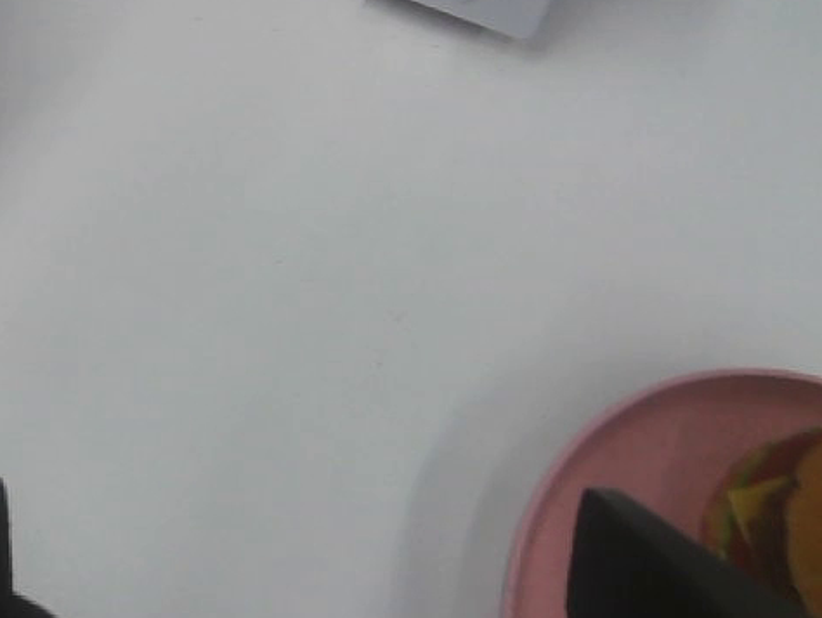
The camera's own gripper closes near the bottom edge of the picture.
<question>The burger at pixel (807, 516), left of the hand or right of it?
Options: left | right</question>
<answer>right</answer>
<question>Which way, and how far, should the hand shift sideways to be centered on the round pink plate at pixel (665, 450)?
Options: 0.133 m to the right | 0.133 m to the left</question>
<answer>0.133 m to the right</answer>
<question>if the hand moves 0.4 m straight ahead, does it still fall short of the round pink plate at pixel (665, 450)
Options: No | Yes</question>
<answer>No</answer>
